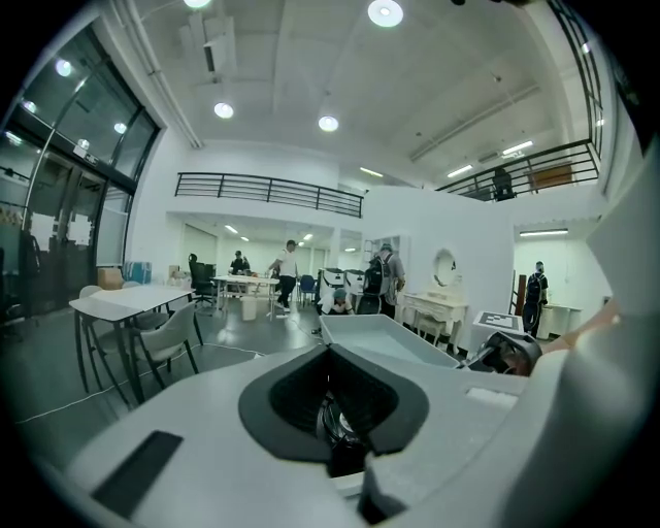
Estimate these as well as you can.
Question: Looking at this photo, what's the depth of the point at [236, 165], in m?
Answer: Close to 3.981 meters.

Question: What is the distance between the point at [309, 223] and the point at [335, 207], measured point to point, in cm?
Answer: Straight line: 111.4 centimeters.

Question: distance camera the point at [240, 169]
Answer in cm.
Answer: Estimated at 402.3 centimeters.

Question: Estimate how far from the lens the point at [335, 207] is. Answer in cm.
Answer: Close to 496.5 centimeters.

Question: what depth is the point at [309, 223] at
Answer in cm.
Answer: The depth is 452.4 centimeters.

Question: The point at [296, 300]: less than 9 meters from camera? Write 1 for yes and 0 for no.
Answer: 1

